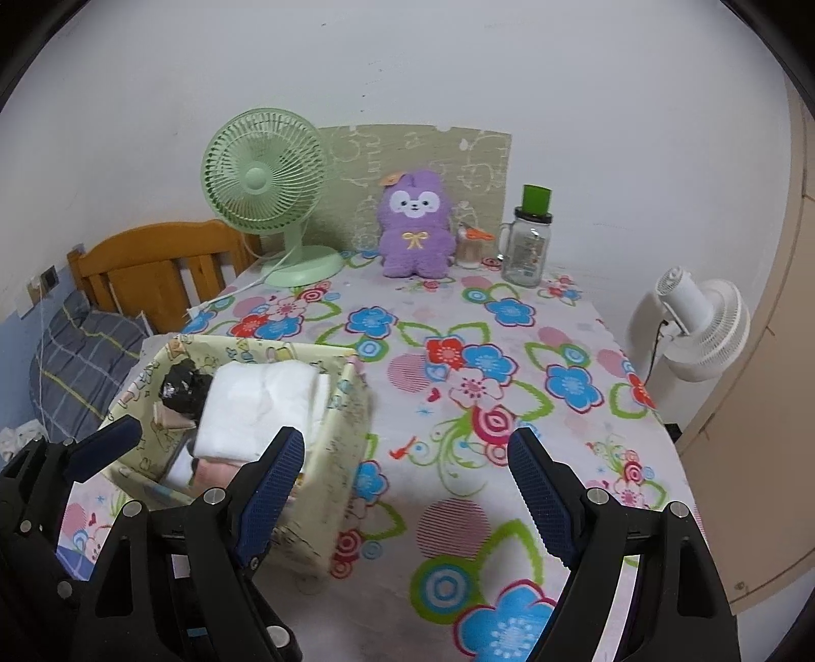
So how far away from us is the green lid in this picture? approx. 0.46 m
What would you say the width of the purple plush toy is? approx. 0.12 m
Say the depth of the purple plush toy. approx. 0.53 m
